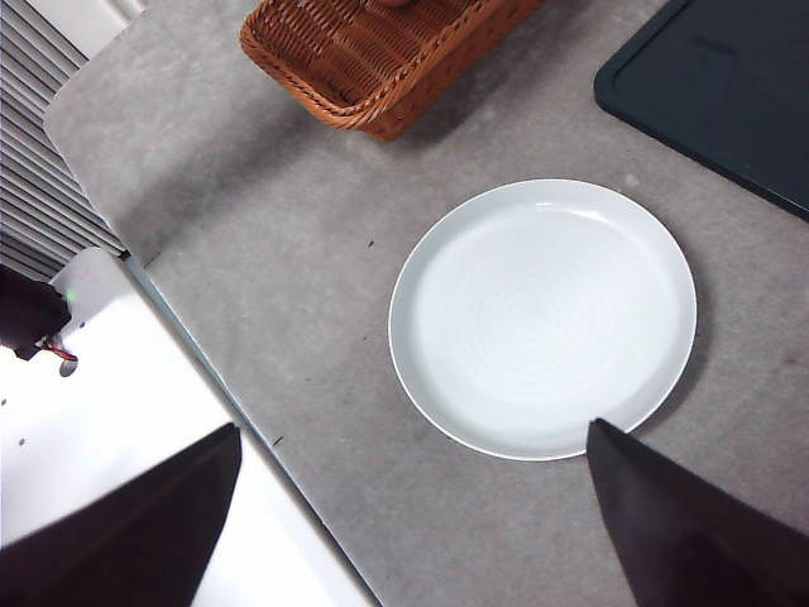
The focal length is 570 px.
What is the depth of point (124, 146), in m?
0.59
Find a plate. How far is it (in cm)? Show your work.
Pixel: (544, 315)
Endpoints: (402, 384), (682, 252)
Apparent span = √((682 − 402)² + (384 − 252)²) = 310 px
Real span ≈ 18.7 cm
Depth = focal length × real span ÷ apparent span = 570 × 18.7 ÷ 310 = 34.4 cm
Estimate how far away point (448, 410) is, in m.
0.36
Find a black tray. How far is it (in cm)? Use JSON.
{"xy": [712, 76], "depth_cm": 38.7}
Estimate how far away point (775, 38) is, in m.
0.38
